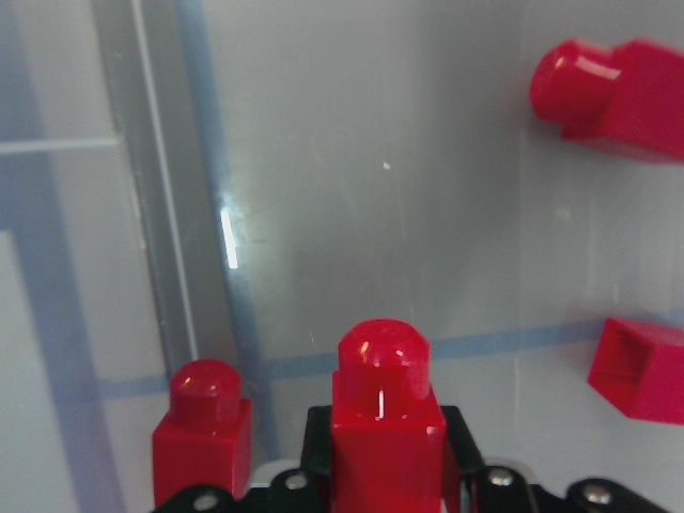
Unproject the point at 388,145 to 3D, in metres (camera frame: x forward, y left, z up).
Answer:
(0.194, -0.017, 0.044)

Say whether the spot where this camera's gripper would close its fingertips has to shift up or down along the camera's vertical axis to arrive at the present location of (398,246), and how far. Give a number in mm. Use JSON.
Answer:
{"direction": "up", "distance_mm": 62}

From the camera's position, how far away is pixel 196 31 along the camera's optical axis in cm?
18.1

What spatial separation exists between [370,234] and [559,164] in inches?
3.17

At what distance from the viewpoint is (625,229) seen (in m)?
0.21

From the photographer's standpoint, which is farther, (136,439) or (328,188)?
(136,439)

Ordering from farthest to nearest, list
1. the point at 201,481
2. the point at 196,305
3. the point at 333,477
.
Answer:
the point at 196,305 → the point at 201,481 → the point at 333,477

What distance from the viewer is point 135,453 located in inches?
8.63

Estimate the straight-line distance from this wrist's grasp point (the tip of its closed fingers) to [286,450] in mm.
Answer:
78

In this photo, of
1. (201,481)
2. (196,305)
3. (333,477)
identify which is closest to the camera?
(333,477)

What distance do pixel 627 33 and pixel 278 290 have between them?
6.63 inches

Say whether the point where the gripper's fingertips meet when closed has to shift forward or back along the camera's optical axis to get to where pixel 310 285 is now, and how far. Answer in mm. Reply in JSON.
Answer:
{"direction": "forward", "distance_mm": 45}

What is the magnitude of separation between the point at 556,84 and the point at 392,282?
0.10 metres

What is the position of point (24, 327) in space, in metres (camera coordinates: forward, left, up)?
(0.203, 0.132, -0.028)

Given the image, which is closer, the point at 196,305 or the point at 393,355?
the point at 393,355

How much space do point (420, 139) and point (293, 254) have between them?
0.07 metres

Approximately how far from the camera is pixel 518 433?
0.23 meters

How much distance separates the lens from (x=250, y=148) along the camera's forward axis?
191 millimetres

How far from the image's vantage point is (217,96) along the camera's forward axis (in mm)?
186

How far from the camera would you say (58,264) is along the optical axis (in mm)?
198

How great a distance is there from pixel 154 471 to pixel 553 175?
190 millimetres

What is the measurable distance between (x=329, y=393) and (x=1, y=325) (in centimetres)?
13.9

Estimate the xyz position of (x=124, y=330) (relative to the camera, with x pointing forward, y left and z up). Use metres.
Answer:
(0.206, 0.091, -0.030)

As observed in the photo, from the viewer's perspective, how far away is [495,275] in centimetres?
20.8

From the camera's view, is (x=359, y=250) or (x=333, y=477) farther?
(x=359, y=250)

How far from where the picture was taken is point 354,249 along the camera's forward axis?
203 millimetres

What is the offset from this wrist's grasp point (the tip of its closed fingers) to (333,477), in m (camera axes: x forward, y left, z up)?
(-0.028, 0.015, -0.001)
